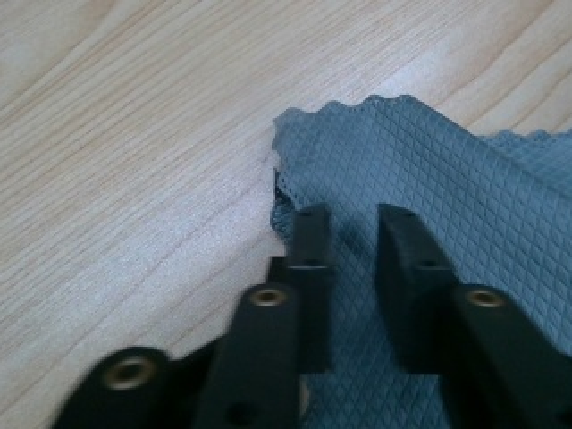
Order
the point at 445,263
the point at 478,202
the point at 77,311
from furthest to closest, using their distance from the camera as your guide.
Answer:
the point at 77,311 > the point at 478,202 > the point at 445,263

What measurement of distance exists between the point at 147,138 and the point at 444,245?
0.099 metres

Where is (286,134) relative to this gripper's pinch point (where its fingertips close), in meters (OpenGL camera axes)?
(-0.018, 0.031, -0.003)

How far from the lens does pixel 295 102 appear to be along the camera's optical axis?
0.431ft

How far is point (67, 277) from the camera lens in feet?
0.396

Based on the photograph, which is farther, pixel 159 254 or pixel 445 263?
pixel 159 254

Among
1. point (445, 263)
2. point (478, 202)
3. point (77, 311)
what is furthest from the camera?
point (77, 311)

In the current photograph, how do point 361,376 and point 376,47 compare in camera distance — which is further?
point 376,47

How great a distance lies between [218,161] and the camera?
12.7cm

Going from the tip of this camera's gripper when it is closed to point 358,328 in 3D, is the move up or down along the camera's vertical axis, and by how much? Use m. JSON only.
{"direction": "down", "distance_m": 0.019}

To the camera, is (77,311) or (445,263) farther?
(77,311)

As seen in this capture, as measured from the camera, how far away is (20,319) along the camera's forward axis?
11.8 cm

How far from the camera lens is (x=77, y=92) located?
0.458ft

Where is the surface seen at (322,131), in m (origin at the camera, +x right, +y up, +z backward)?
(0.010, 0.023, -0.109)

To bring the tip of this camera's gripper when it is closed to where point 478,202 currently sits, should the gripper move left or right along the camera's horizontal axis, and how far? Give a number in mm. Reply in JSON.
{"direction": "right", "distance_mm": 31}

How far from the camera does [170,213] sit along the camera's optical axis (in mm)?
124

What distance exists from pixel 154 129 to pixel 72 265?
0.050 meters

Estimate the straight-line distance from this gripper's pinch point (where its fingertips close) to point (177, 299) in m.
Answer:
0.052

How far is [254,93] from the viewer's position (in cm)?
13.4

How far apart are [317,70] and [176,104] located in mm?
50

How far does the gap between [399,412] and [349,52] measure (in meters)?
0.113

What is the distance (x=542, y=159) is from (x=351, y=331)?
71 mm

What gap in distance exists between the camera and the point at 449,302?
6.8 cm

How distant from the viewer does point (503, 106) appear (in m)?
0.125

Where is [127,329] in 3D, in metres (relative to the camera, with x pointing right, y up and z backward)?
(-0.045, -0.033, -0.115)

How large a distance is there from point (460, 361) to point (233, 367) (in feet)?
0.119

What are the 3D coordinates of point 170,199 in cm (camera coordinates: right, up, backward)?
(-3.6, 0.5, -12.5)
